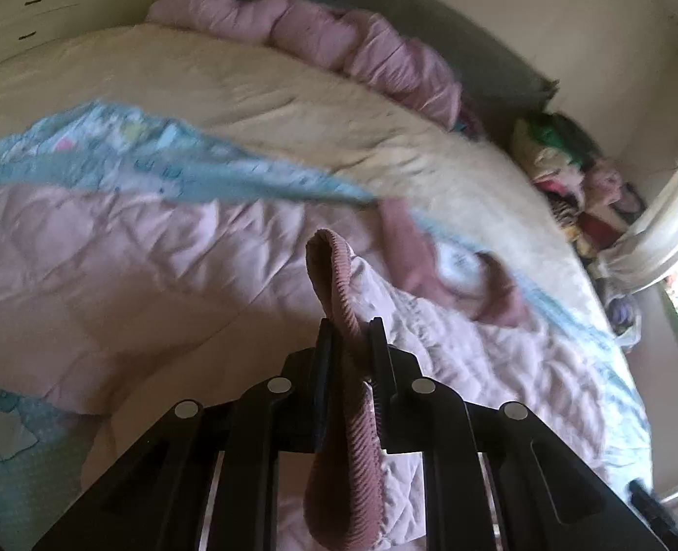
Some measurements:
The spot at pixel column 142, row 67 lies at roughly 44cm from the camera.
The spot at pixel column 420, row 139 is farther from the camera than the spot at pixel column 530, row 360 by 51cm.
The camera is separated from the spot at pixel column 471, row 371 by 20cm.
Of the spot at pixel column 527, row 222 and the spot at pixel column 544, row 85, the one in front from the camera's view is the spot at pixel column 527, row 222.
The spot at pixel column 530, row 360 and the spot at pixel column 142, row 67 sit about 85cm from each other.
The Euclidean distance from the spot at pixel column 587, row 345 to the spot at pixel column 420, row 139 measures 67cm.
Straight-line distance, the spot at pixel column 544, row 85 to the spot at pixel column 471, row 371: 203cm.
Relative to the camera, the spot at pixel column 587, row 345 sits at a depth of 44cm.
